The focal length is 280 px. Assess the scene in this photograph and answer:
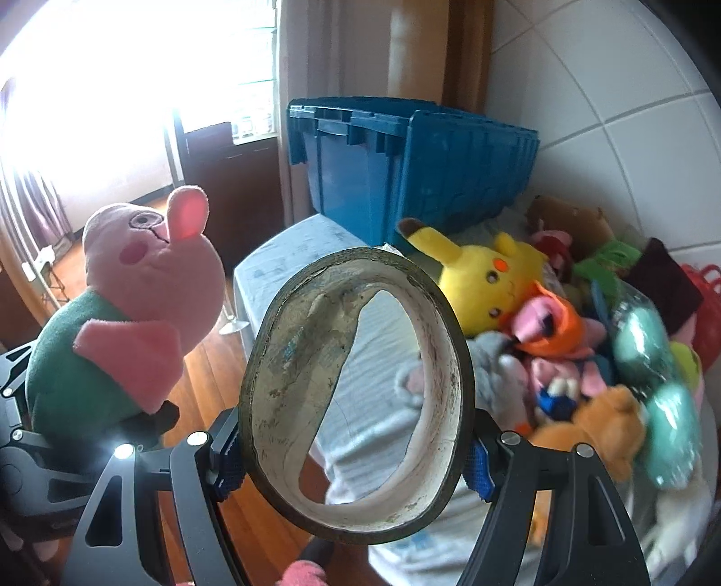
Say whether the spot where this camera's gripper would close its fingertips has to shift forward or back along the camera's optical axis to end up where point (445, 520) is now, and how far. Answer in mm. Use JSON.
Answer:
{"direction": "forward", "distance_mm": 107}

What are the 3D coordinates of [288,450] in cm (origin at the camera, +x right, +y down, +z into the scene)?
(-2.6, 5.6, 9.7)

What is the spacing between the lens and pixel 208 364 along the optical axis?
3.909 ft

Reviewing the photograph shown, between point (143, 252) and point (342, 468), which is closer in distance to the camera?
point (143, 252)

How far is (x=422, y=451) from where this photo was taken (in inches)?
3.65

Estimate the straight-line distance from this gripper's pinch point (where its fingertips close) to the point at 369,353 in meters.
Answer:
0.282

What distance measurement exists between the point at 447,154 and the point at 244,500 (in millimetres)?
1209

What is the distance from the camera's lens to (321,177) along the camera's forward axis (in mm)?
626

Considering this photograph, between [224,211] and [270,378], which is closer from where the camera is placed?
[270,378]

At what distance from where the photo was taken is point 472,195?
510mm

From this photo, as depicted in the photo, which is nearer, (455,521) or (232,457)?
(232,457)

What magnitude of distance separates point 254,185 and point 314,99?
113.1 cm

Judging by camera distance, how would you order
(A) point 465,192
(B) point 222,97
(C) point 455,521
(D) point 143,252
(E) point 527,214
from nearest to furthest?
(D) point 143,252
(C) point 455,521
(A) point 465,192
(E) point 527,214
(B) point 222,97

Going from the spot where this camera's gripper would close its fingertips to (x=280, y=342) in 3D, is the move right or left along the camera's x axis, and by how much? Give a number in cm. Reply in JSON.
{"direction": "left", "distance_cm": 2.9}

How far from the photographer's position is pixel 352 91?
1314 millimetres

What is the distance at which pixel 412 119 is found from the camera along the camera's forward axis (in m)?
0.321

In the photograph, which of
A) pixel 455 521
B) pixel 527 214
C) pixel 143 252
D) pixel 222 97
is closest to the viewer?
pixel 143 252

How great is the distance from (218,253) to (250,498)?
149.9cm

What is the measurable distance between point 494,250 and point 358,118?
314 mm

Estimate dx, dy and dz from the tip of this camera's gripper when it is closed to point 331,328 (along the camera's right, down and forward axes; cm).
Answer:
(-1.2, -2.7, -0.8)

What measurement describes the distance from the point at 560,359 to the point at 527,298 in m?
0.103

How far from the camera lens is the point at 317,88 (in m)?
1.234

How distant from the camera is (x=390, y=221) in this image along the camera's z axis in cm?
50.2

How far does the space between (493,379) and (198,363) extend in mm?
1312

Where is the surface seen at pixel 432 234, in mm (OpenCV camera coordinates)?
(116, -110, 399)

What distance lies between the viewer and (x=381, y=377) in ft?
1.244

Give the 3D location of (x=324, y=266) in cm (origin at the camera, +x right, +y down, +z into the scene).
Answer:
(-1.2, -1.6, 10.6)
